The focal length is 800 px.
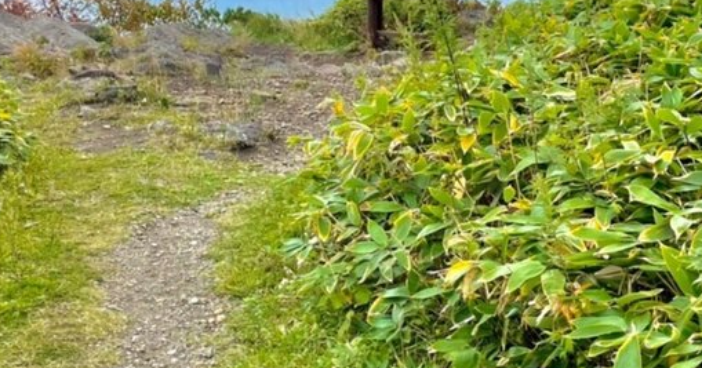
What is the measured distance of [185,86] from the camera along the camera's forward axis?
627cm

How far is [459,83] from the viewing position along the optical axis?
2.67 metres

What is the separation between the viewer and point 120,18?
969cm

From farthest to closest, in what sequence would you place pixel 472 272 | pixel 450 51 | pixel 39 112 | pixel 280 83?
pixel 280 83 → pixel 39 112 → pixel 450 51 → pixel 472 272

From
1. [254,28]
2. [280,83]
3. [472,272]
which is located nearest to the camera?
[472,272]

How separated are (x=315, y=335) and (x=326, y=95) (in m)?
3.77

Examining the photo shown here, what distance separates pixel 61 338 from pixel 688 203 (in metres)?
1.95

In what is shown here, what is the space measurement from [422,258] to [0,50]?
6320 millimetres

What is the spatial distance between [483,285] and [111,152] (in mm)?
3198

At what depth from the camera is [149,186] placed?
4.02 m

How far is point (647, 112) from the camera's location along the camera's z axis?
2113 millimetres

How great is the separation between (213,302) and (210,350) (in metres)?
0.33

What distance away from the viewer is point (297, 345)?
2.47m

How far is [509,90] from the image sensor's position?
2723 millimetres

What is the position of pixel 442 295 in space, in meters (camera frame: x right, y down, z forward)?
(0.25, 0.30, 2.16)

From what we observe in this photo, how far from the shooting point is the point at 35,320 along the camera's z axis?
2756 mm

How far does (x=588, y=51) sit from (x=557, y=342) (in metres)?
1.58

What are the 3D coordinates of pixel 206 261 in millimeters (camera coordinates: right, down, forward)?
(-573, 305, 3253)

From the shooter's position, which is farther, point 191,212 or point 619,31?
point 191,212

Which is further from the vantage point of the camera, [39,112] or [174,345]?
[39,112]

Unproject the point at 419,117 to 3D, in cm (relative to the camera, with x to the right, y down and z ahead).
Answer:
(24, -23, 279)

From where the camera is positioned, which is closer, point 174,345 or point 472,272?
point 472,272

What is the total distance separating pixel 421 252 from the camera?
2.26 meters
